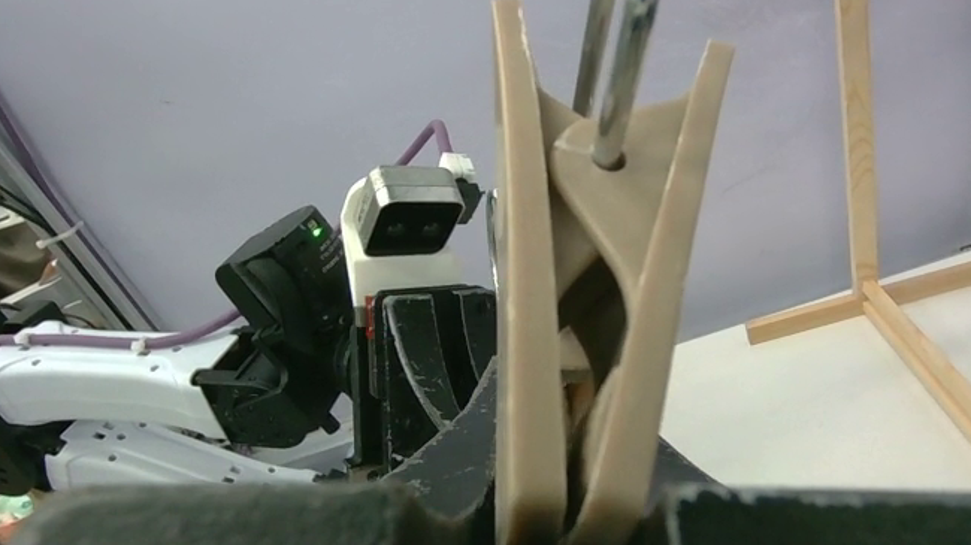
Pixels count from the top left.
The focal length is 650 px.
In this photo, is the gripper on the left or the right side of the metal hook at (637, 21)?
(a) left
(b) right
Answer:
a
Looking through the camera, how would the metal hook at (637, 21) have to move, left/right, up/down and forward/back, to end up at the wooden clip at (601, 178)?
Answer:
left 0.004 metres, down 0.018 metres and forward 0.007 metres
